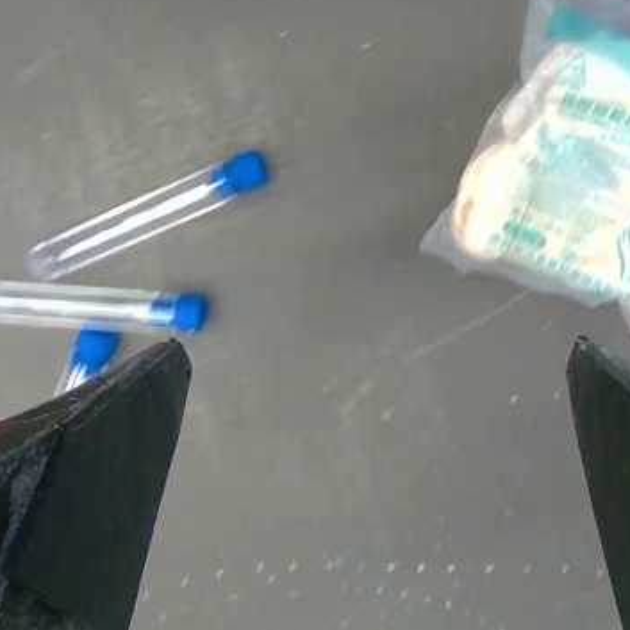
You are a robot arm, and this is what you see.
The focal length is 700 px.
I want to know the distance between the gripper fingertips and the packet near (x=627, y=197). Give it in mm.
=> 123
